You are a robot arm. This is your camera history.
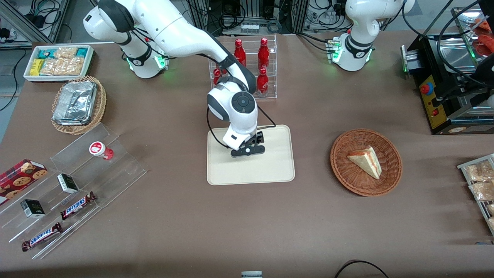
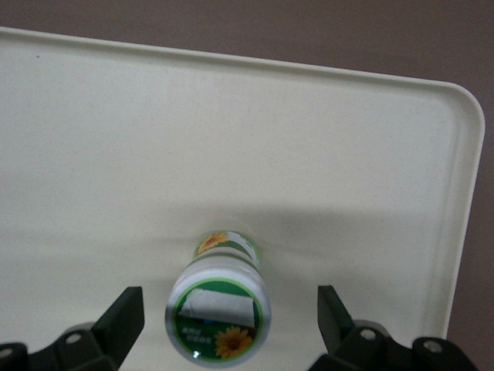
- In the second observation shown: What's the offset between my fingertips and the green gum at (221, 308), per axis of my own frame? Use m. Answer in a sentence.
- Along the gripper's own axes, the green gum at (221, 308) is offset from the fingertips by 0.004 metres left, 0.006 metres down and 0.009 metres back.
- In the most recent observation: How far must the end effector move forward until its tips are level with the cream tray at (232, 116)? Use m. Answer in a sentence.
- Looking down the gripper's axis, the fingertips are behind the cream tray at (232, 116) by 0.079 metres.
